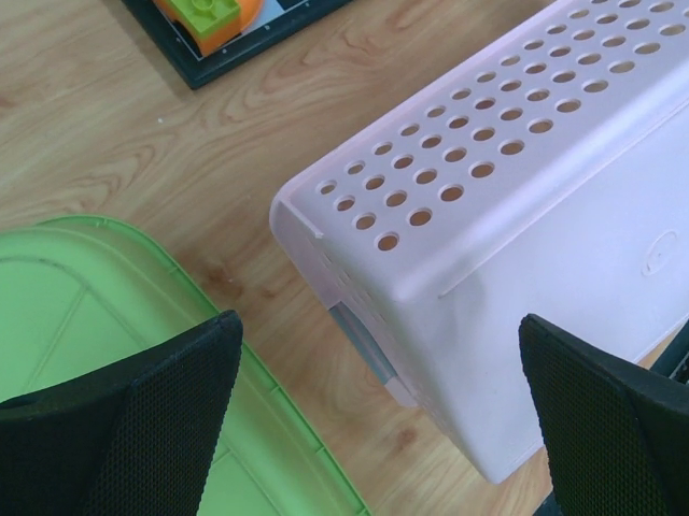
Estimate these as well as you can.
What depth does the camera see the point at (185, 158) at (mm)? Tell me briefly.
326 millimetres from the camera.
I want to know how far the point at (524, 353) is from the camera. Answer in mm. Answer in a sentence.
The depth is 139 millimetres.
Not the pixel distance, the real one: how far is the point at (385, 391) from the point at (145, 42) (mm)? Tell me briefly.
About 296 millimetres.
